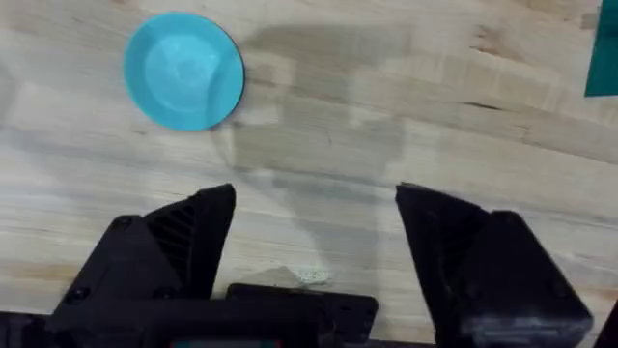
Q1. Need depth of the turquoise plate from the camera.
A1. 0.356 m.

